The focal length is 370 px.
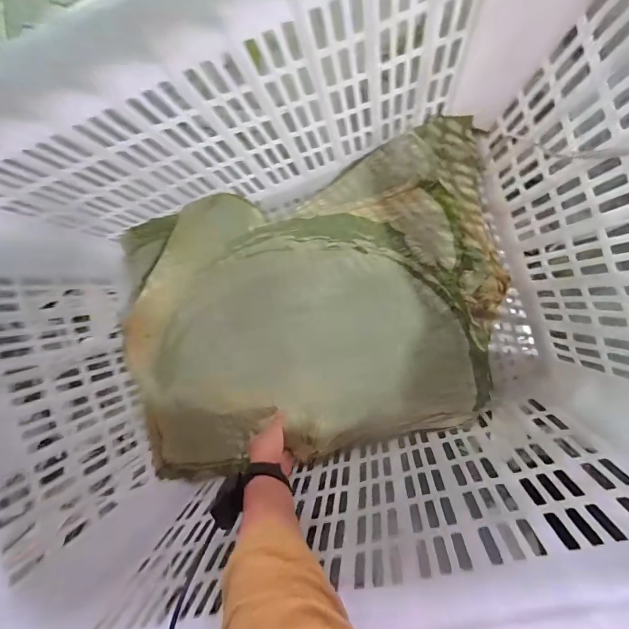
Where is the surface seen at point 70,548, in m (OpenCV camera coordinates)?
(-0.331, 0.317, 0.501)

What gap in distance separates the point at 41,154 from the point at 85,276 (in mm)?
306

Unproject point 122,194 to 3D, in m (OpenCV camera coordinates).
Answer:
(-0.278, -0.174, 0.535)

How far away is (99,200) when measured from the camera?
0.527 metres

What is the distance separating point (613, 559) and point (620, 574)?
0.014 metres

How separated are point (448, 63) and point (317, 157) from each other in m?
0.228

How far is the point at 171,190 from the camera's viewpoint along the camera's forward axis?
0.572 metres

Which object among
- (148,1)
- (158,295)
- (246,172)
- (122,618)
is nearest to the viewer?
(148,1)

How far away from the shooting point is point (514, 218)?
58.6 cm

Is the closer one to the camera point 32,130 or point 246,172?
point 32,130

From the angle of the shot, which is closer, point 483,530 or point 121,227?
point 483,530

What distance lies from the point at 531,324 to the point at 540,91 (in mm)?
354

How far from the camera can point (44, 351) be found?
0.557m

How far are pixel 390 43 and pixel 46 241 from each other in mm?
588

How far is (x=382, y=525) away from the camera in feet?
1.429

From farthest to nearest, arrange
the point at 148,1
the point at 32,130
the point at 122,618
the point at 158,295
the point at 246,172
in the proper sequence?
the point at 158,295 → the point at 246,172 → the point at 122,618 → the point at 32,130 → the point at 148,1

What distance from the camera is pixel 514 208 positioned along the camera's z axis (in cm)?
57.5

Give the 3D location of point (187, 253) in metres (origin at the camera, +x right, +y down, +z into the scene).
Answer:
(-0.223, -0.106, 0.648)

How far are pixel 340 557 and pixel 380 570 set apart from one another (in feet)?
0.179

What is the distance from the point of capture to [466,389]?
0.598 meters

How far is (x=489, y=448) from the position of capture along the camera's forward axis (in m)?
0.515

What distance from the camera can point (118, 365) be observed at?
67.1 centimetres
